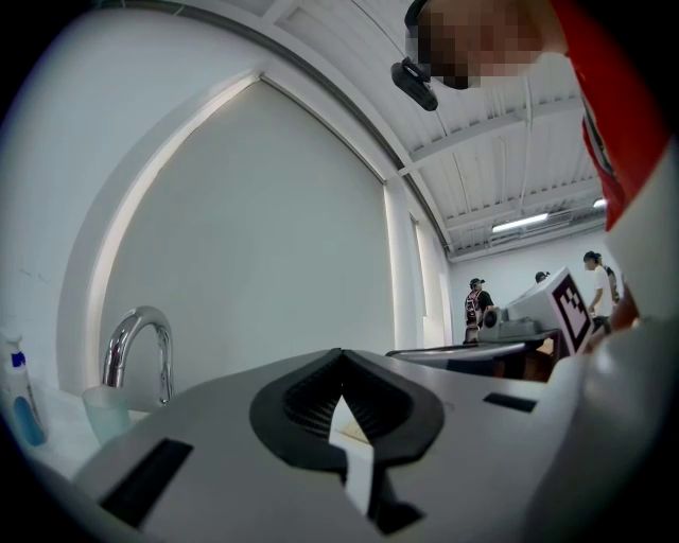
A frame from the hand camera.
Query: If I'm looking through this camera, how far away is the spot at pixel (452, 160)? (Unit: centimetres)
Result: It's about 155.7 centimetres away.
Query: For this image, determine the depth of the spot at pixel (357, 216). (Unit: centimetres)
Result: The spot at pixel (357, 216) sits about 110.8 centimetres away.
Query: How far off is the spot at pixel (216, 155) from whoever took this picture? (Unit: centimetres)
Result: That's 45.6 centimetres.
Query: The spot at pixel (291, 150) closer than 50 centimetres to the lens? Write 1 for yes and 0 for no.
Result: 0
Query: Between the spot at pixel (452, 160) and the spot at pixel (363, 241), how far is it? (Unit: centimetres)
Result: Just about 182.6 centimetres.
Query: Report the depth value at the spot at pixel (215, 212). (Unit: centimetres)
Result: Depth: 44.7 centimetres.
